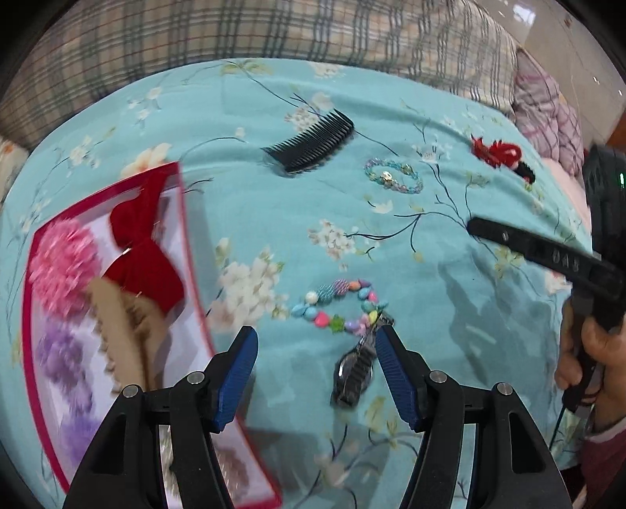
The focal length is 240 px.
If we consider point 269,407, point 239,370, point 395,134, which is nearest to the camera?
point 239,370

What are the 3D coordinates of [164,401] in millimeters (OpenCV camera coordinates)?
(-54, 47, 65)

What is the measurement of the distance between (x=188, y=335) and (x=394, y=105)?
0.39 metres

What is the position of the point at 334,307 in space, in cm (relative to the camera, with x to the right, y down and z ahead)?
(1.5, 3.0, 18.7)

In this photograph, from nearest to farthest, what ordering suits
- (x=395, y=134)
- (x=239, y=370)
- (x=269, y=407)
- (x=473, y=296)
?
1. (x=239, y=370)
2. (x=269, y=407)
3. (x=473, y=296)
4. (x=395, y=134)

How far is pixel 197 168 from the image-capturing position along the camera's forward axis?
0.720 feet

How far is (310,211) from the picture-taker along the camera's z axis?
221mm

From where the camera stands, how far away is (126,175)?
0.20m

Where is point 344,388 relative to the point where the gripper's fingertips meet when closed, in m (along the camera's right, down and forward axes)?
(0.021, 0.052, 0.030)

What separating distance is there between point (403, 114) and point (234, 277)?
32.2 centimetres

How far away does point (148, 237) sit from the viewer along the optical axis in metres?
0.17

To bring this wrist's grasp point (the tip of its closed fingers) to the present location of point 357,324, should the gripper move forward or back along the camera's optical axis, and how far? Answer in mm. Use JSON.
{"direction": "forward", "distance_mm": 54}

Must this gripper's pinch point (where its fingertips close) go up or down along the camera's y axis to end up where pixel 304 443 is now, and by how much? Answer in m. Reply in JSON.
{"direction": "down", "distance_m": 0.090}

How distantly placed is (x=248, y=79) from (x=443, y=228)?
0.32 meters

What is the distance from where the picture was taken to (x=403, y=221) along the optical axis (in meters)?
0.23

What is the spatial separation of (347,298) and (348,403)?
8.2 cm

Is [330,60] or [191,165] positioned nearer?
[191,165]

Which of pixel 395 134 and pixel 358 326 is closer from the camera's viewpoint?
pixel 358 326

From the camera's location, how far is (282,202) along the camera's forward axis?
22.1 centimetres

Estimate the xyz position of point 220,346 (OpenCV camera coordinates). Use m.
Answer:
(-0.068, 0.056, 0.159)

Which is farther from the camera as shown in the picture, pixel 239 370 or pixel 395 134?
pixel 395 134

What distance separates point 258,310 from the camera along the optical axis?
175mm

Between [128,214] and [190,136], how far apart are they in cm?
12.0

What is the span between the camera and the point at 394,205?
0.24 metres

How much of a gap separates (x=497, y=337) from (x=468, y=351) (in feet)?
0.14

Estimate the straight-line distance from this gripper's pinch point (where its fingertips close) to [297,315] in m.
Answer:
0.05

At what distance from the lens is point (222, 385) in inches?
2.89
